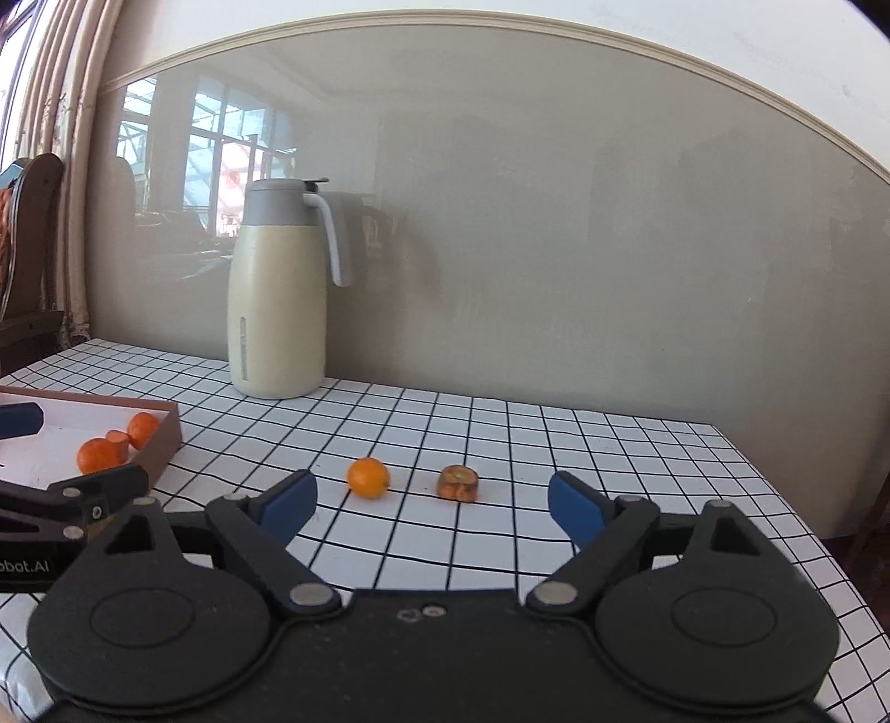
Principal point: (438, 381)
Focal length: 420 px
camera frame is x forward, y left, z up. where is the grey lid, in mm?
425, 187, 203
